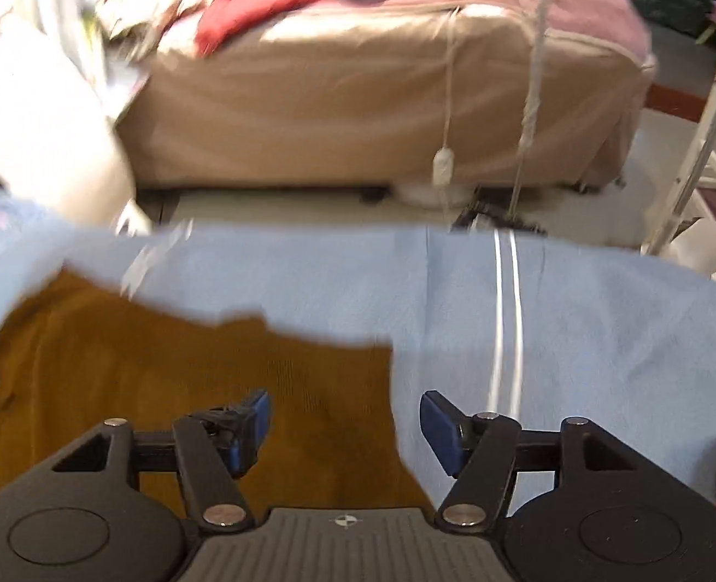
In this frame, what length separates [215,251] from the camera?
0.337m

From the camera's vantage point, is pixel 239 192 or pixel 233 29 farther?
pixel 239 192

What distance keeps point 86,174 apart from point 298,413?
925mm

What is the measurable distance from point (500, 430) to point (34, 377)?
1.135 feet

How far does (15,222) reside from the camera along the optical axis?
0.490 meters

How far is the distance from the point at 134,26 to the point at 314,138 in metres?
0.553

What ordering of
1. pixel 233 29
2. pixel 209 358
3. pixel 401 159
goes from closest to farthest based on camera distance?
pixel 209 358
pixel 233 29
pixel 401 159

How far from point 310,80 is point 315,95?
0.146 feet

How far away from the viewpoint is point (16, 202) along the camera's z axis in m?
0.525

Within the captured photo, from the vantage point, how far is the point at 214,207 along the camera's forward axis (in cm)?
124.5

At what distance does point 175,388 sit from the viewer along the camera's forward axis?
0.860 feet

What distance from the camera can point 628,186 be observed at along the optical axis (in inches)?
47.07

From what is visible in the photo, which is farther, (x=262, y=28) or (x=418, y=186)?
(x=418, y=186)

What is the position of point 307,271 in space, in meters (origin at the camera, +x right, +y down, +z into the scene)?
(-0.038, -0.015, 0.312)

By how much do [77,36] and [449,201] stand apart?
1088mm

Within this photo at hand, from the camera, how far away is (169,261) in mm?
337

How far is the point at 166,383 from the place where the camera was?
26.4 cm

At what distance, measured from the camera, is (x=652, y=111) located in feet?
5.035

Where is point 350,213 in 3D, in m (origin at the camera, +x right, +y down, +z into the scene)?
(-0.021, -0.224, 1.172)

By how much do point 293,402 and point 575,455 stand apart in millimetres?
199

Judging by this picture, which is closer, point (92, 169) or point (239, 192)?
point (92, 169)

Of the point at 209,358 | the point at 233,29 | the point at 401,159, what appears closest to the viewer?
the point at 209,358

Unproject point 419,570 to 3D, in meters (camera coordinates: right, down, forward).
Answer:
(0.008, 0.037, 0.045)
